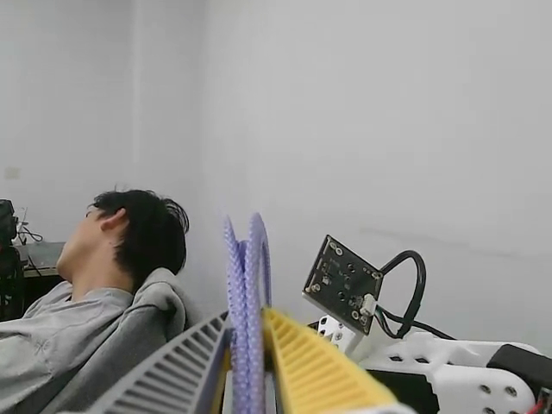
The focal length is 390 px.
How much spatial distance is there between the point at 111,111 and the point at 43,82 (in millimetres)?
222

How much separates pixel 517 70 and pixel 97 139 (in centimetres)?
120.2

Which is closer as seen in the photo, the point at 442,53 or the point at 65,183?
the point at 442,53

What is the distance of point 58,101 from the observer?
1.288 meters

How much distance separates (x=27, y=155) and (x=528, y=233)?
136.6 centimetres

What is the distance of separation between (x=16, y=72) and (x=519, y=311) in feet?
4.773

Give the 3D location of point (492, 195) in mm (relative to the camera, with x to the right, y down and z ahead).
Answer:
(322, -10, 559)

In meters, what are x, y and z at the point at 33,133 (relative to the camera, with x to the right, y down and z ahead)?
(-0.754, -0.225, 1.276)

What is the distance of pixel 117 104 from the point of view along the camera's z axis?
1.328 metres

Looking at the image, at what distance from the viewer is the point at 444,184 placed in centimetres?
61.0

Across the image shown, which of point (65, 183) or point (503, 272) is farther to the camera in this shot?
point (65, 183)

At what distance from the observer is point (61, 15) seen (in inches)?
50.02

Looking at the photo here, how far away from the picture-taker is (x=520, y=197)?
0.534 metres

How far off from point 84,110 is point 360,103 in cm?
97.8

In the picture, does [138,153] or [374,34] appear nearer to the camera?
[374,34]

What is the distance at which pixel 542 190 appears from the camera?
1.696 ft

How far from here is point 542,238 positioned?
1.691ft

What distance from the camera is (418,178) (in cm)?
64.3

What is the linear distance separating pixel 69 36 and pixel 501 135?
1293 millimetres

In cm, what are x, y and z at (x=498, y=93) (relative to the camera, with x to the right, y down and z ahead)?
(32.9, -15.4, 55.7)

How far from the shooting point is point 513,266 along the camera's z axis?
53.9 cm
